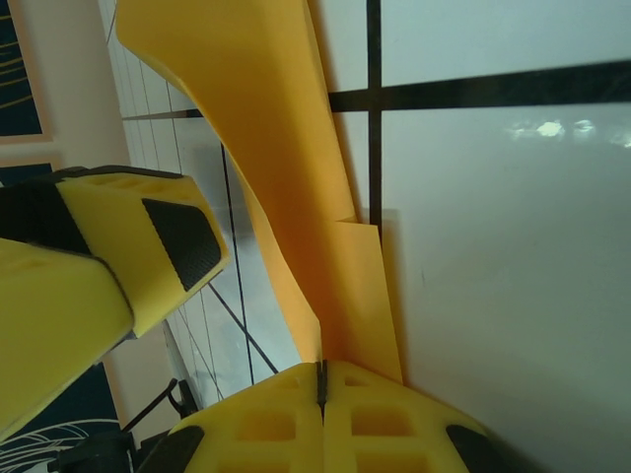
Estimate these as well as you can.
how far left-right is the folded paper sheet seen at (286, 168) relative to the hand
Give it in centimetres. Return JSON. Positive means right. {"right_cm": -0.9}
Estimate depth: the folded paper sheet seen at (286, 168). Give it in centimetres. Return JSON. {"value_cm": 8.8}
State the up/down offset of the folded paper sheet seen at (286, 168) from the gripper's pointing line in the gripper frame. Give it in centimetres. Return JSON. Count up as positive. {"up_cm": 4.8}
